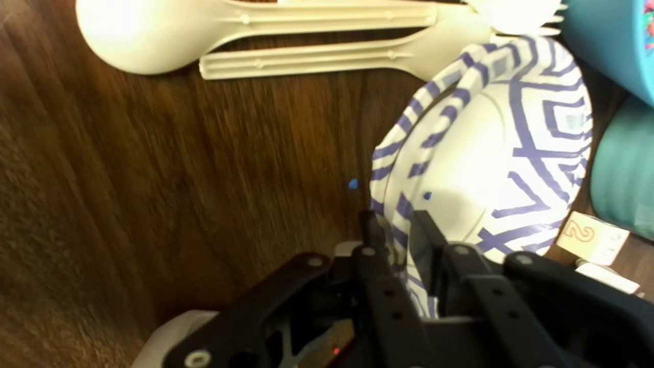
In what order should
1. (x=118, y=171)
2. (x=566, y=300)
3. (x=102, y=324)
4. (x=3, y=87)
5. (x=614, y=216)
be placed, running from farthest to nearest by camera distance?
(x=614, y=216), (x=102, y=324), (x=118, y=171), (x=3, y=87), (x=566, y=300)

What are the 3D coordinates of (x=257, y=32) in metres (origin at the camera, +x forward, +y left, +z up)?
(0.154, 0.030, 0.063)

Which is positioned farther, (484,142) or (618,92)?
(618,92)

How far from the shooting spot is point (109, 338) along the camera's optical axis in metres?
0.18

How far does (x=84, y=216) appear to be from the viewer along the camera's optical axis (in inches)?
6.22

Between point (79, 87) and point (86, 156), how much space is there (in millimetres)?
27

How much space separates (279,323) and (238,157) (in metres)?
0.10

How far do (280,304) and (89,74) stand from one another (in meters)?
0.12

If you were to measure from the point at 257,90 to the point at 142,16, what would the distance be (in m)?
0.05

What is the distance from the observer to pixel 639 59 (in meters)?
0.16

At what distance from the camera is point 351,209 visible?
212 mm

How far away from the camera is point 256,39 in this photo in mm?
159

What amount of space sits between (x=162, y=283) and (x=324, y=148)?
0.340ft

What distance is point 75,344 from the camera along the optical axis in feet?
0.58

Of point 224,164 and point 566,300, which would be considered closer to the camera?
point 566,300

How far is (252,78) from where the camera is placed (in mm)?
164

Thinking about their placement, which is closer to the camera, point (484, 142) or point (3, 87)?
point (3, 87)

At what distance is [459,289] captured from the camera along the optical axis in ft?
0.36

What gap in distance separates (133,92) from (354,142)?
10.4 cm

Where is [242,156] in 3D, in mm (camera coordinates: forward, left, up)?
(176, 41, 14)

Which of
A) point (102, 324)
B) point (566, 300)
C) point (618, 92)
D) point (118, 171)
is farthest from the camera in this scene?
point (618, 92)

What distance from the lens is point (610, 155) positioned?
10.86 inches

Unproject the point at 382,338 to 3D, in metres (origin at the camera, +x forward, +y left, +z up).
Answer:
(0.078, -0.011, -0.032)
